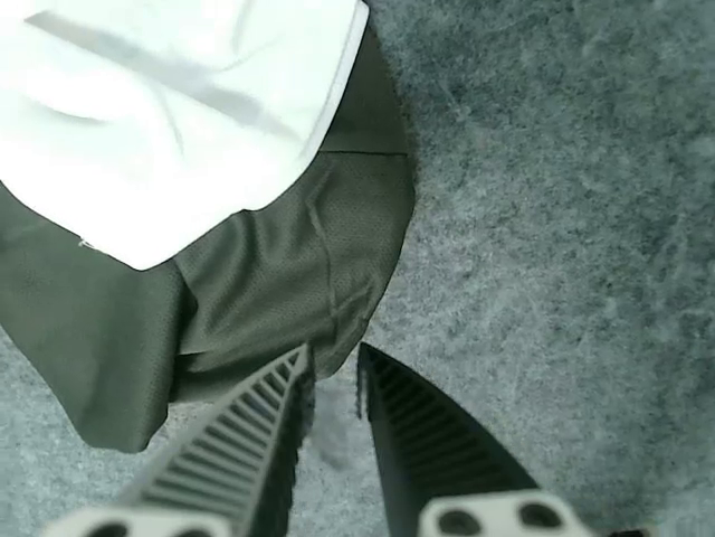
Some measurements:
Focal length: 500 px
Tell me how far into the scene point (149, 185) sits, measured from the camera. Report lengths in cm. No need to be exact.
approx. 15cm

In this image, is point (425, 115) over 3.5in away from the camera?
yes

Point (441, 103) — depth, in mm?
approx. 183mm

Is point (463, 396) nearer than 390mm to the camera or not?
yes

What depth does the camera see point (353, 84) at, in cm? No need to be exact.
approx. 17cm

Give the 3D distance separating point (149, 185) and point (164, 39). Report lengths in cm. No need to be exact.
approx. 4cm

